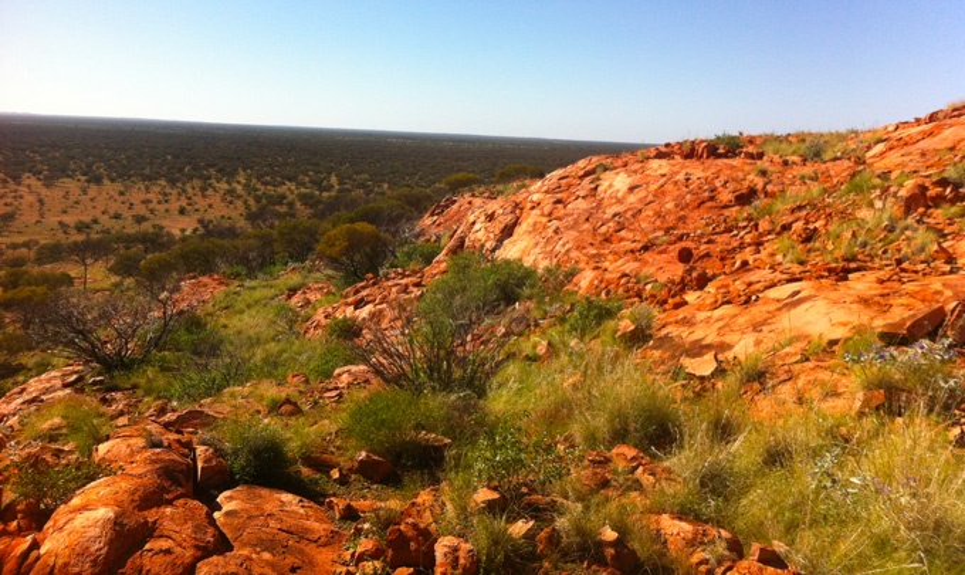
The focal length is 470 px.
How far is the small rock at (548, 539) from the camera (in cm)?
227.9
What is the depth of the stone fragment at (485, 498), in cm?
251.4
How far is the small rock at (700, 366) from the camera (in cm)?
417.0
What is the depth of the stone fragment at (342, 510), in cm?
266.6
